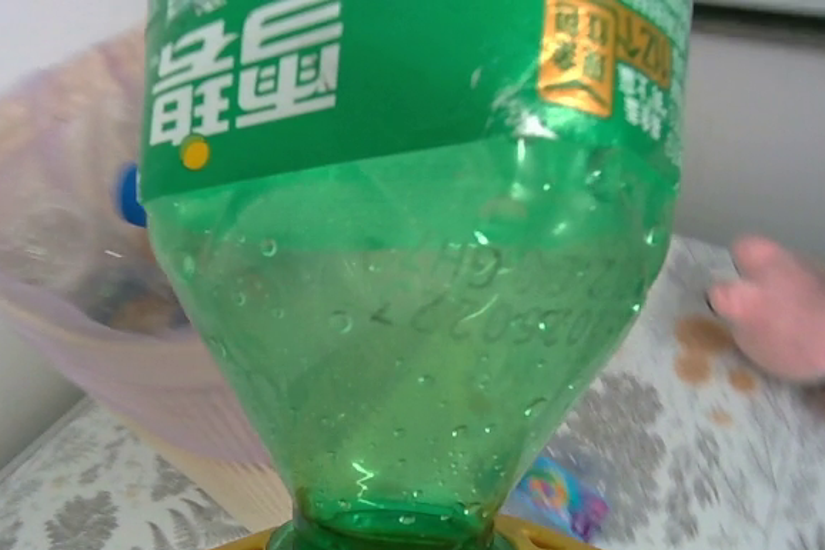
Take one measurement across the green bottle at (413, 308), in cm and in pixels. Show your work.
Real size: about 5.5 cm
Edges: (186, 308), (640, 308)
Size in the image = 640 - 186 = 454 px
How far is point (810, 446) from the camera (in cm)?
43.2
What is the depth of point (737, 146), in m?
0.63
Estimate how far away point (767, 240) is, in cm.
47.3
